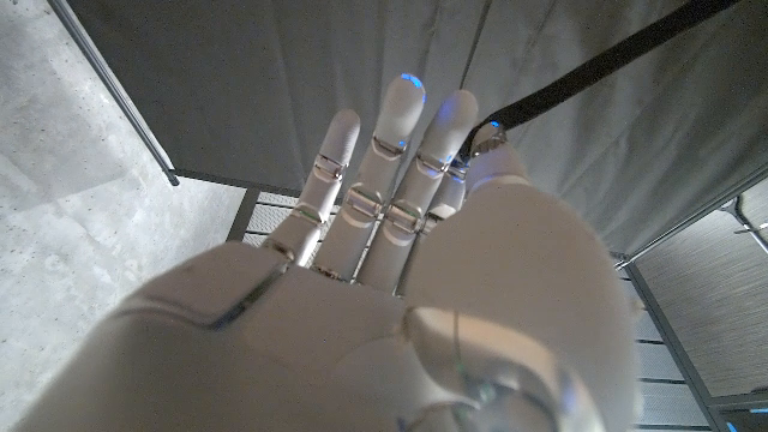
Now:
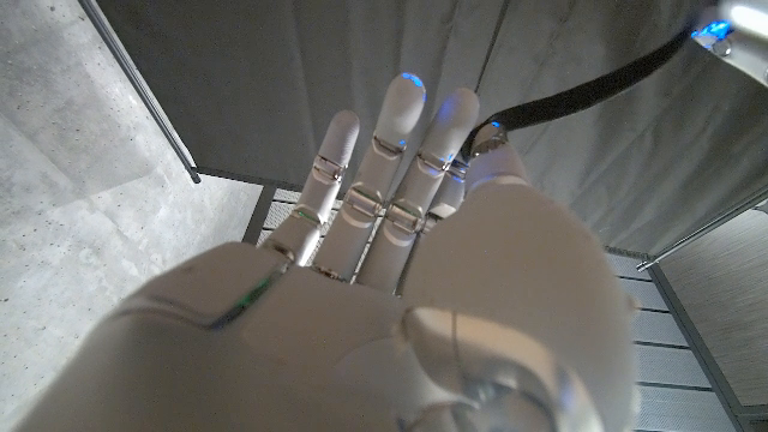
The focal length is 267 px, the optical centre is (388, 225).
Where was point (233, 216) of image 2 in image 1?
[215, 220]
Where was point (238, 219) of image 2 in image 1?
[220, 222]
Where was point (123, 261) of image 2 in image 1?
[94, 267]
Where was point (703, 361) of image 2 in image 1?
[676, 355]
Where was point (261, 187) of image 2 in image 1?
[243, 190]
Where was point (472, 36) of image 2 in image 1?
[453, 41]
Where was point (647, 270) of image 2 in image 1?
[624, 269]
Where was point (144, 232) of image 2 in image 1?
[118, 237]
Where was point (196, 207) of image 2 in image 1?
[174, 210]
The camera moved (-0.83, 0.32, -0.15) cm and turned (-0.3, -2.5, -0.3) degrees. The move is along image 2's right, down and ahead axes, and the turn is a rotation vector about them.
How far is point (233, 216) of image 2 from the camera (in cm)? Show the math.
Match in image 1: (215, 220)
Lens distortion: small
Corrected for the turn = (215, 220) rotated by (0.3, 2.5, 0.3) degrees = (231, 218)
Disparity in x = 231 - 233 = -2 px, too small to triangulate
Depth ≈ 129.4 cm
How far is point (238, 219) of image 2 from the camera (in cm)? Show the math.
Match in image 1: (220, 222)
Lens distortion: small
Corrected for the turn = (220, 222) rotated by (0.3, 2.5, 0.3) degrees = (236, 220)
Disparity in x = 236 - 238 = -2 px, too small to triangulate
Depth ≈ 134.5 cm
